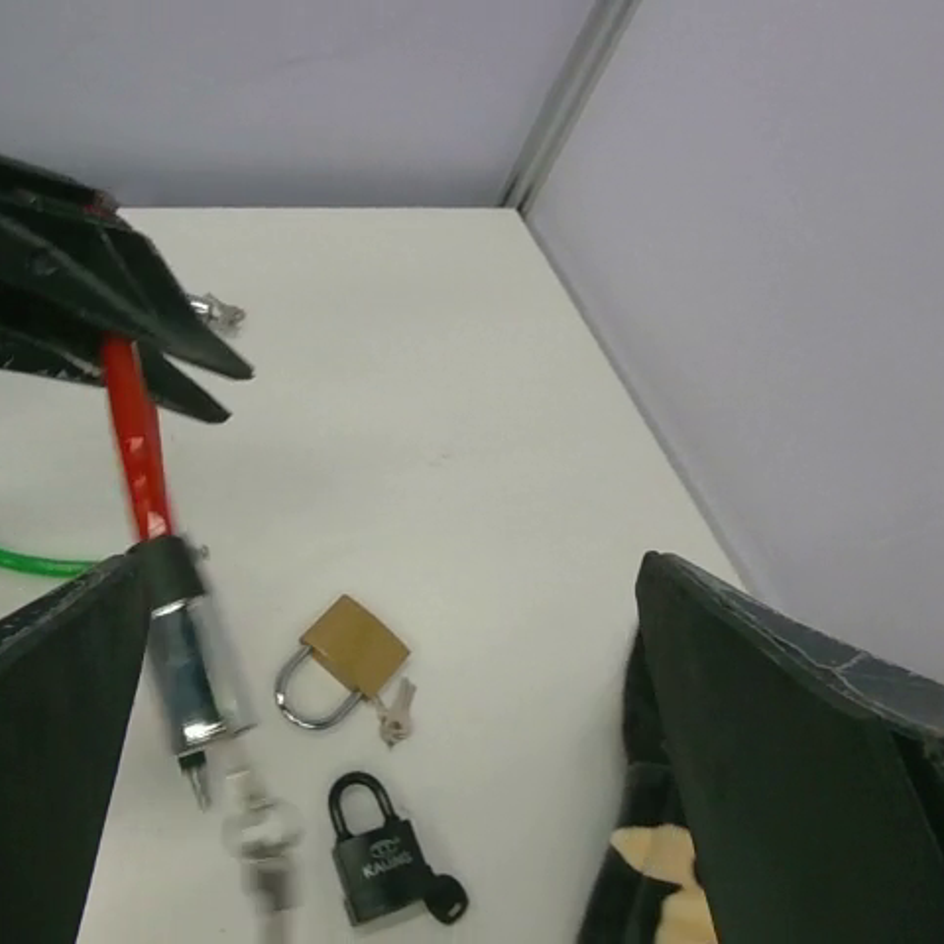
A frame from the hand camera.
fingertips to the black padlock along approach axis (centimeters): 5.6
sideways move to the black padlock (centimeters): left by 0.9
